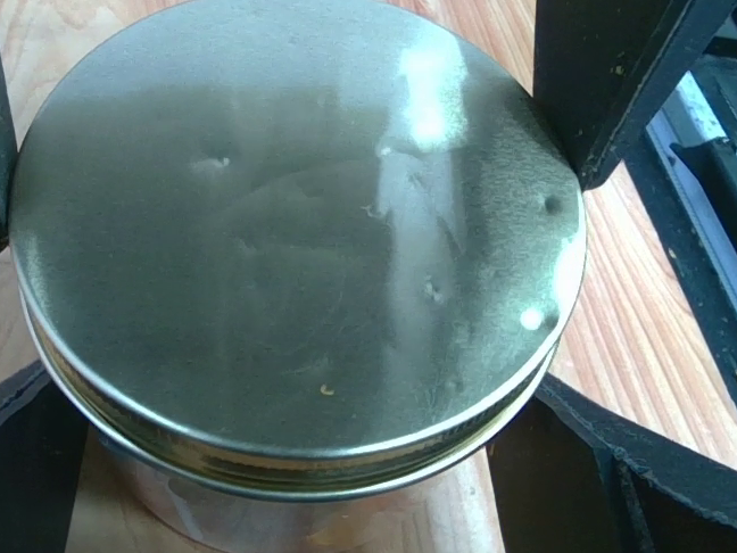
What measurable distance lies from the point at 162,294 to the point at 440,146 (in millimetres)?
46

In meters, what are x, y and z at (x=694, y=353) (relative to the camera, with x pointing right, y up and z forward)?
(0.090, -0.021, 0.215)

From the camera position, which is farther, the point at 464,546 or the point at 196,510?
the point at 464,546

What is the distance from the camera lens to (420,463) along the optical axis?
0.306ft

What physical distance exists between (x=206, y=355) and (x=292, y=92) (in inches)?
1.77

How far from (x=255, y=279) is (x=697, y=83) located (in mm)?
252

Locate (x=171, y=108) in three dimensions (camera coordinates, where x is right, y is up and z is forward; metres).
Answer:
(-0.029, 0.025, 0.106)

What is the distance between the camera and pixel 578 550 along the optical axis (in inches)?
4.06

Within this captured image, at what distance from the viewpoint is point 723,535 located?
7.0 centimetres

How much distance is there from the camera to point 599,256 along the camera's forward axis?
8.85 inches

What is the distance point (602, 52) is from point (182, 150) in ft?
0.19

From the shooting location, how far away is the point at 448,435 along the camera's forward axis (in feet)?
0.30

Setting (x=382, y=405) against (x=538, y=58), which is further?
(x=538, y=58)

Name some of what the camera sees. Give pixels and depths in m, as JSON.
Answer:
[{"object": "lid", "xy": [297, 220], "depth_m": 0.099}]

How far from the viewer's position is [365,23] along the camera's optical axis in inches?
4.80

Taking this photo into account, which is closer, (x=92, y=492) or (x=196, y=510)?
(x=196, y=510)

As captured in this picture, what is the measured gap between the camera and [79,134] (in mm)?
102

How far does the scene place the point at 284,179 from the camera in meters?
0.10
